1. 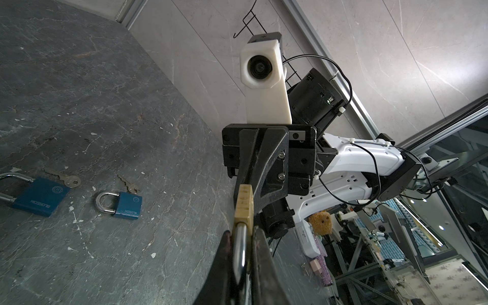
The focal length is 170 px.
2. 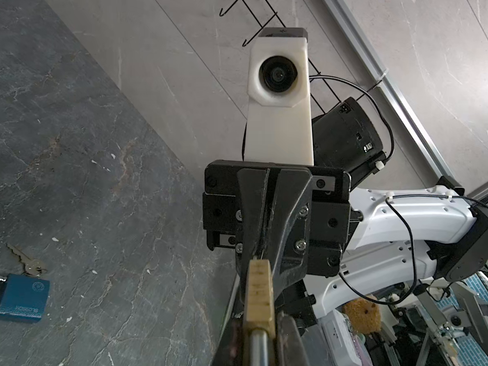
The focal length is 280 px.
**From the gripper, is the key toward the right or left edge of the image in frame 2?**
left

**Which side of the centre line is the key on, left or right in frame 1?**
left

